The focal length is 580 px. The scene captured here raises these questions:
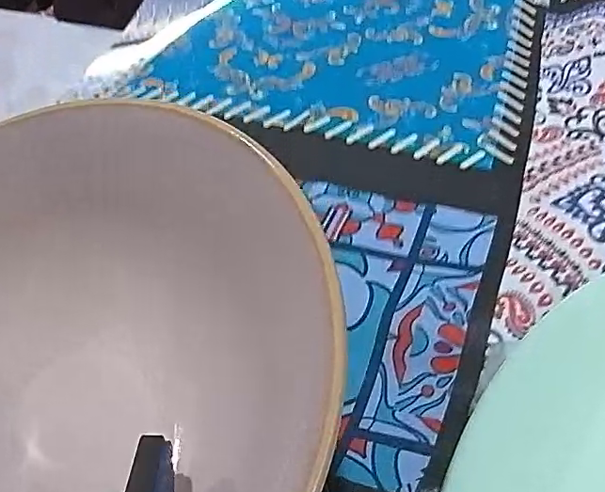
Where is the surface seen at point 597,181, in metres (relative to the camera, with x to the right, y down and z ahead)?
(0.111, -0.027, 0.197)

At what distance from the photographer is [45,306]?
151mm

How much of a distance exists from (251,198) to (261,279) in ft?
0.058

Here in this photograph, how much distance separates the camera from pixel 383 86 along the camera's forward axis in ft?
0.871

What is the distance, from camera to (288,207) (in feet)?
0.386

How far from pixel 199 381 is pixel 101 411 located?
0.103 feet

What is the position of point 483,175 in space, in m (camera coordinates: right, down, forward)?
(0.072, -0.029, 0.222)

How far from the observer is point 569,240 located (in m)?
0.182

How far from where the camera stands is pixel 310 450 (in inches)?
3.59

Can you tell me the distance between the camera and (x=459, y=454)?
119 mm

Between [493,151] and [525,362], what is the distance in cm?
12.3

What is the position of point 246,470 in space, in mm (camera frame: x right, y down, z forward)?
(-10, 45, 110)

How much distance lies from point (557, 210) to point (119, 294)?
0.490 feet

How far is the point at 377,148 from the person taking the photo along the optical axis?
0.239 metres

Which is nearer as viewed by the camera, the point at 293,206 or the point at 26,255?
the point at 293,206

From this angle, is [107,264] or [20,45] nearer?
[107,264]

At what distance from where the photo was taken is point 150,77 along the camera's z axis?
28.8 centimetres

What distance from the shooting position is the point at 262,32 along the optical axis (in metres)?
0.303

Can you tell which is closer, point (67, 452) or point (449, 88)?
point (67, 452)

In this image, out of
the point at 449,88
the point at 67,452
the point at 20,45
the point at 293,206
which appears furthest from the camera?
the point at 20,45

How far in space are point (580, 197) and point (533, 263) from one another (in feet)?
0.120

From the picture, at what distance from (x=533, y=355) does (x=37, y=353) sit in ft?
0.433

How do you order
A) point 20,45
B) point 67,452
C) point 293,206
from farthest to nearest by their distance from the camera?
point 20,45
point 67,452
point 293,206
